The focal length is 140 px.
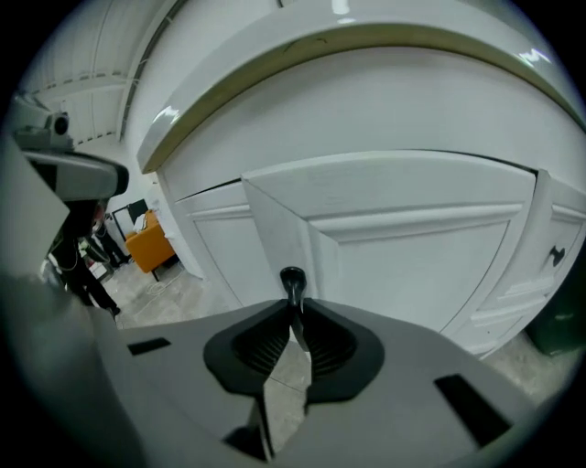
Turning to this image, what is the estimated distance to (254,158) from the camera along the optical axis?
149 millimetres

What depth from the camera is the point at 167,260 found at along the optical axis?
1.341 meters

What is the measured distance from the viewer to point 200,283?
3.384 feet

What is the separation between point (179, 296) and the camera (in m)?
0.942

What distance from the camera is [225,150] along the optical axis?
0.513 feet

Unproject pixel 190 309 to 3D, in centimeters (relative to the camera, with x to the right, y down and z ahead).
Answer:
(-78.0, 57.3, 83.2)

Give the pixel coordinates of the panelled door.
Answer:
(413, 246)

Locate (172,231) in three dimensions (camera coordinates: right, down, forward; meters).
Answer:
(-0.944, -0.018, 0.877)

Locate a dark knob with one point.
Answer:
(558, 256)

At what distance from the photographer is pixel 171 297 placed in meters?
0.939

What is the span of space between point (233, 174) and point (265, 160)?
0.173 feet

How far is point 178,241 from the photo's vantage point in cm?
91.2

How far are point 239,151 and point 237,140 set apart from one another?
0.014m

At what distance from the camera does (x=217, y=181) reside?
18.6 centimetres

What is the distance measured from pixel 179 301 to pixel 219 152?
1.317m
